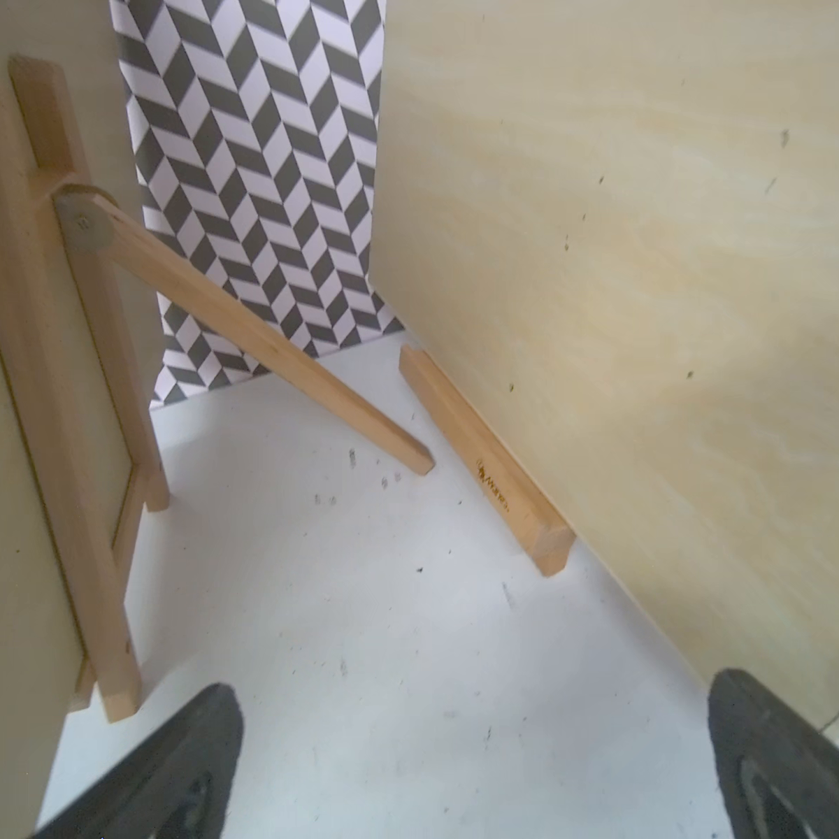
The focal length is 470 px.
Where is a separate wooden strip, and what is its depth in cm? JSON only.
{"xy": [538, 526], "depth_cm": 24.1}
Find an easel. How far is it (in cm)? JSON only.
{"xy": [15, 199], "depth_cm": 13.6}
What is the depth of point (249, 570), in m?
0.309
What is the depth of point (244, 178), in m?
0.416
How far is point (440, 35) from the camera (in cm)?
28.9
